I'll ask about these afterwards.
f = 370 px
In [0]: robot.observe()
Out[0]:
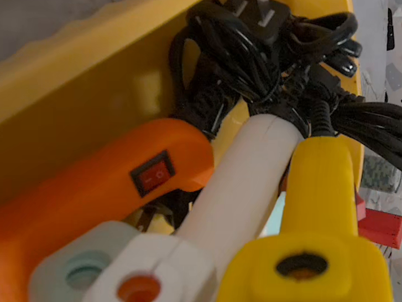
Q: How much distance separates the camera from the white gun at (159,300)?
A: 3.3 inches
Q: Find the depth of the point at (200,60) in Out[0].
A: 6.2 inches
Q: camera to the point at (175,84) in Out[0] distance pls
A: 6.7 inches
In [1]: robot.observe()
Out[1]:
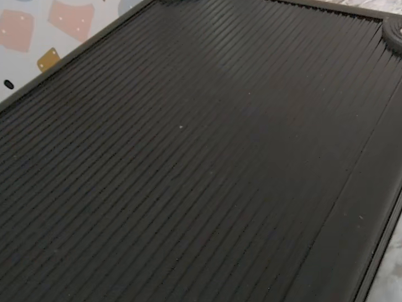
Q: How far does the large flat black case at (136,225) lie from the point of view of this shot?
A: 6.3 inches
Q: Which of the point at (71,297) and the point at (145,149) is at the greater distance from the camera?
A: the point at (145,149)
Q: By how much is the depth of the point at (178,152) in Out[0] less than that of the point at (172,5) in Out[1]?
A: 5.5 inches
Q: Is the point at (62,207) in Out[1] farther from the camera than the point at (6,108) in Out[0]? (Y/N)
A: Y
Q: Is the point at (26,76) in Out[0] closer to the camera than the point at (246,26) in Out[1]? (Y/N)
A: Y
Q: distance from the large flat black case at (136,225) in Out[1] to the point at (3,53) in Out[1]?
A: 9.3 inches
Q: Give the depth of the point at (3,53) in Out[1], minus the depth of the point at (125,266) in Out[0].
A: 10.0 inches
